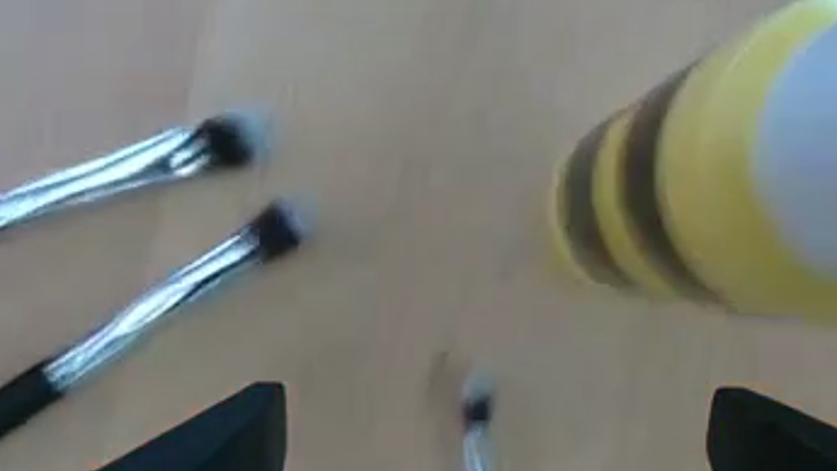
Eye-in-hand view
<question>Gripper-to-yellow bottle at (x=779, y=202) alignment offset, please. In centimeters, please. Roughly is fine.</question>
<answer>right 2 centimetres, up 4 centimetres</answer>
